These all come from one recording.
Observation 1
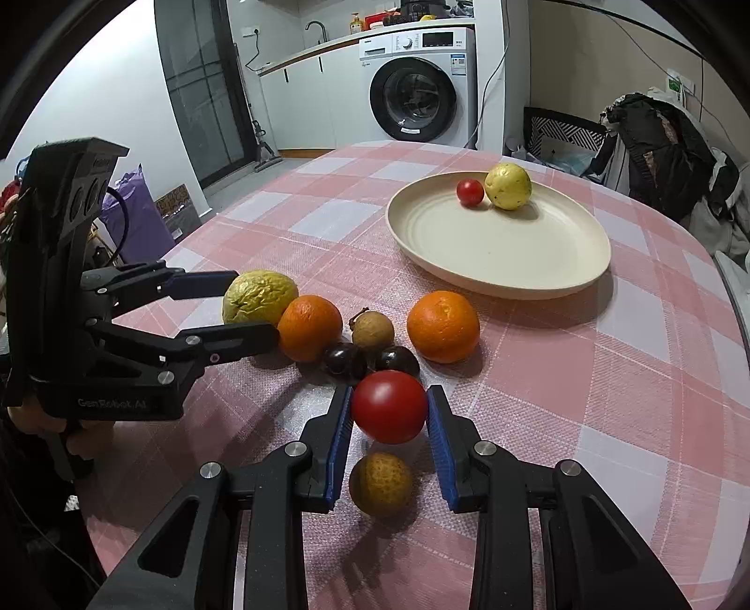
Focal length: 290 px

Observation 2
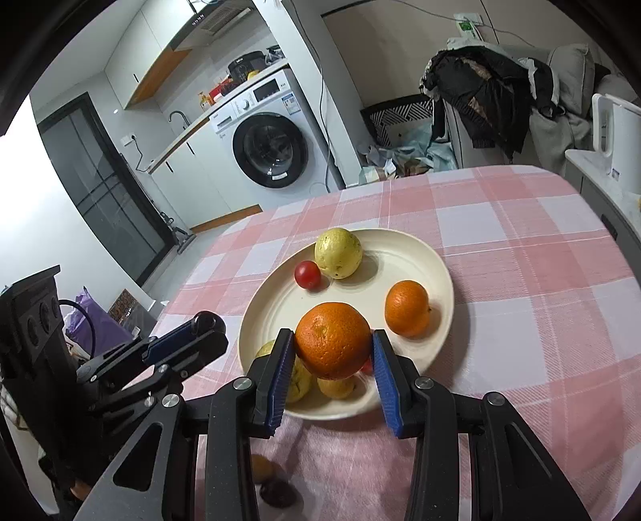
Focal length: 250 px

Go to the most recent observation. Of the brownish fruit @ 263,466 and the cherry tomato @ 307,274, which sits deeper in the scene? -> The cherry tomato is more distant.
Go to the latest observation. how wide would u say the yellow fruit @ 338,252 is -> Looks like 4.7 cm.
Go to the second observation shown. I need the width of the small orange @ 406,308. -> Probably around 3.3 cm.
